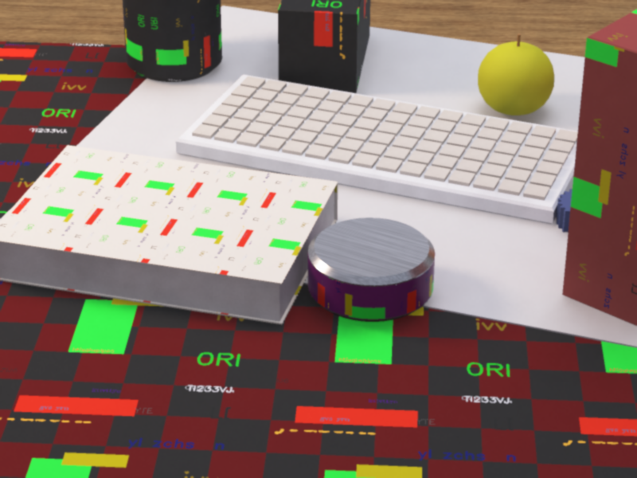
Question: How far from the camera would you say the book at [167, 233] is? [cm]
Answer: 110.9 centimeters

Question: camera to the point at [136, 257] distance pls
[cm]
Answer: 108.1 centimeters

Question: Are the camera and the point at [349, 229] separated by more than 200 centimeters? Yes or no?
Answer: No

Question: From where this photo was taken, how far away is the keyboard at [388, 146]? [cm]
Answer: 125.8 centimeters

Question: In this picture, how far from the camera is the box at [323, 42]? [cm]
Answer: 134.8 centimeters

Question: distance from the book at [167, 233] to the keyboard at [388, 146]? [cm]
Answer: 22.6 centimeters

